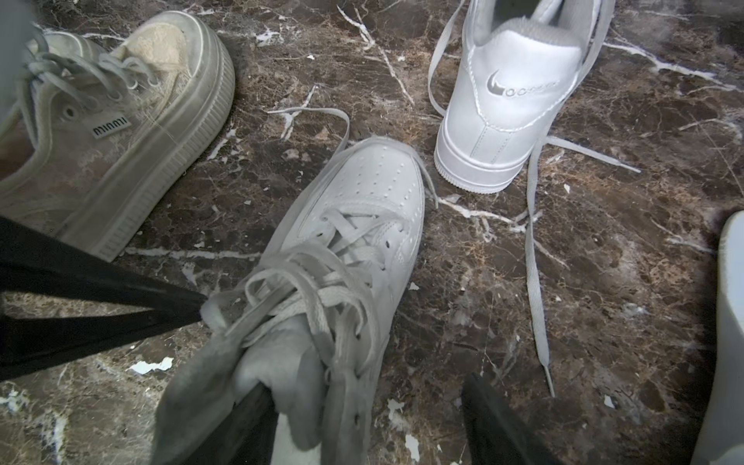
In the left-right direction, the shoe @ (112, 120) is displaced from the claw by 19.3 cm left.
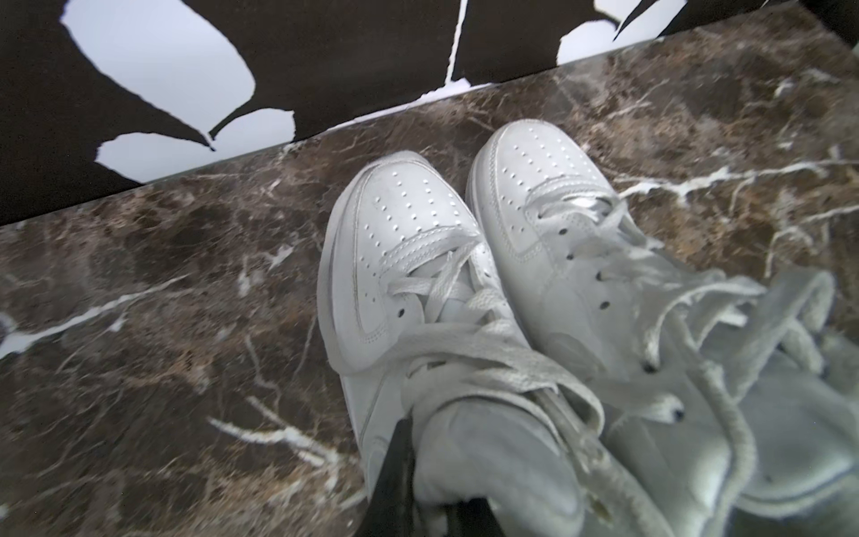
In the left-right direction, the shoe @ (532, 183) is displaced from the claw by 6.8 cm right.
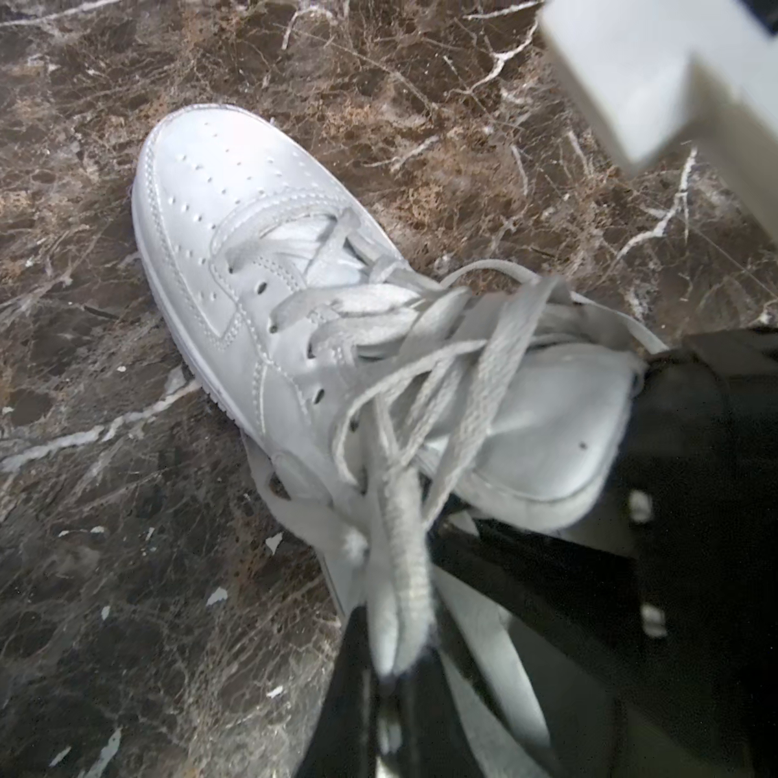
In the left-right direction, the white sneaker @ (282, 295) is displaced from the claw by 3.2 cm left.
